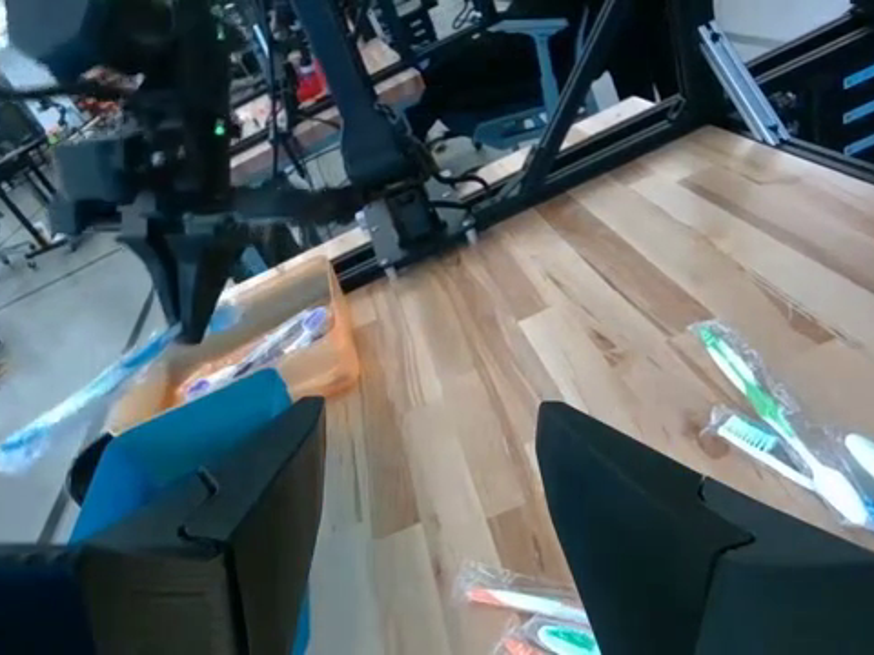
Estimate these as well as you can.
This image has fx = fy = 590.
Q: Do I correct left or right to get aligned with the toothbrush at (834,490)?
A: right
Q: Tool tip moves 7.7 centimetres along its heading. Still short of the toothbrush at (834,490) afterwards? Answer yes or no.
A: yes
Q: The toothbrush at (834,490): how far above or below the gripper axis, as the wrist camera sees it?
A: 13.0 centimetres down
